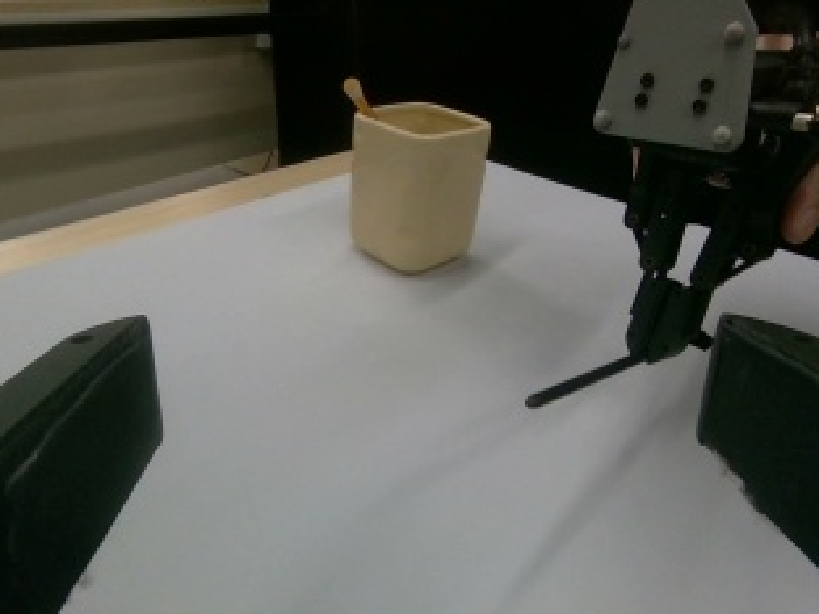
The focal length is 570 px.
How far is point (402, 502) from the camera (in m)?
0.261
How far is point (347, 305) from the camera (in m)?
0.401
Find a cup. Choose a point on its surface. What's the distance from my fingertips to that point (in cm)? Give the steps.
Where the fingertips would meet: pixel (419, 337), depth ≈ 11.4 cm
Cup: pixel (418, 182), depth ≈ 39.8 cm
Ahead = object depth − fingertip depth = 39.8 − 11.4 = 28.4 cm
Right of the fingertips ≈ 2.4 cm
Down from the fingertips ≈ -8.9 cm
Straight-line distance = √(ahead² + right² + down²) = √(28.4² + 2.4² + (-8.9)²) = 29.9 cm
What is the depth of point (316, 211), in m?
0.537
